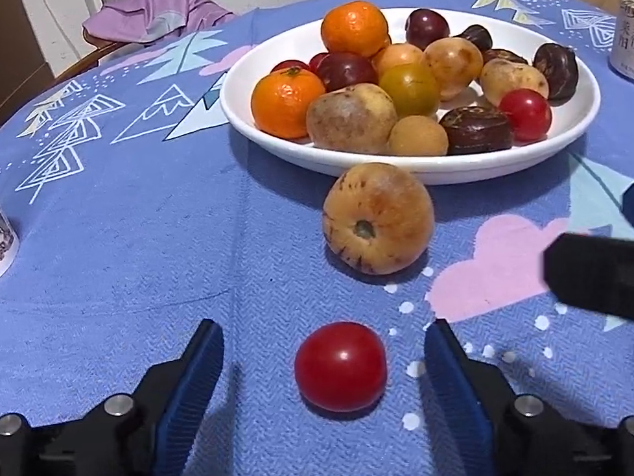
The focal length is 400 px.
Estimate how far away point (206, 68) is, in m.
0.38
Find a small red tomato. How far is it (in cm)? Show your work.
Location: (340, 367)
Edges: (293, 368), (387, 368)
Apparent size = 387 - 293 = 94 px
True size ≈ 2.9 cm
Distance = focal length × true size / apparent size = 400 × 2.9 / 94 = 12.3 cm
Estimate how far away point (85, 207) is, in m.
0.24
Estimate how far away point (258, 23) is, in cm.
44.8
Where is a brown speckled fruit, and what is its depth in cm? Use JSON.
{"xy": [377, 218], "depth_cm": 14.7}
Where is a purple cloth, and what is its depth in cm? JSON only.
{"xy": [153, 12], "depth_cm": 88.3}
